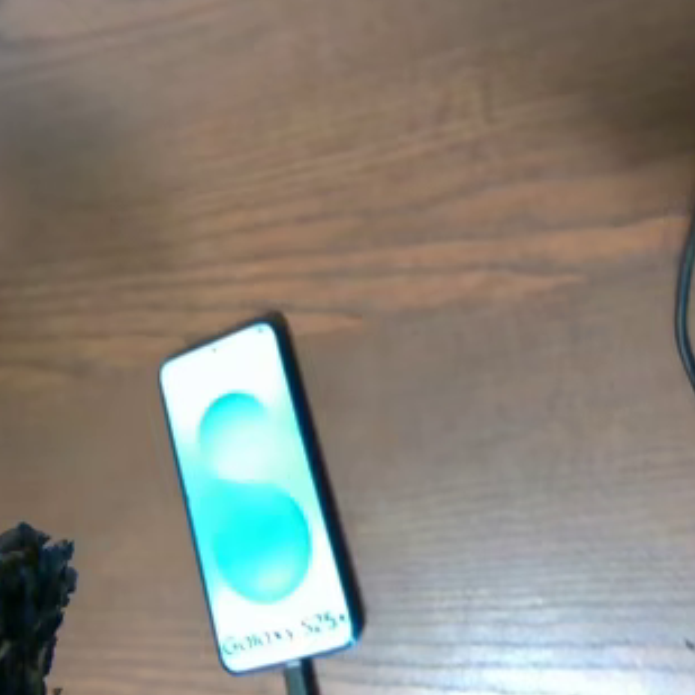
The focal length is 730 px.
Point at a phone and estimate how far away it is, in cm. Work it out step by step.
Pixel: (266, 531)
Edges: (216, 338), (296, 659)
Apparent size = sqrt((296 - 216)**2 + (659 - 338)**2) = 331 px
Real size ~ 15.7 cm
Depth = focal length * real size / apparent size = 730 * 15.7 / 331 = 34.6 cm
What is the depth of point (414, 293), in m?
0.350
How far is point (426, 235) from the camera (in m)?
0.352
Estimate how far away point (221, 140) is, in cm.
40.4
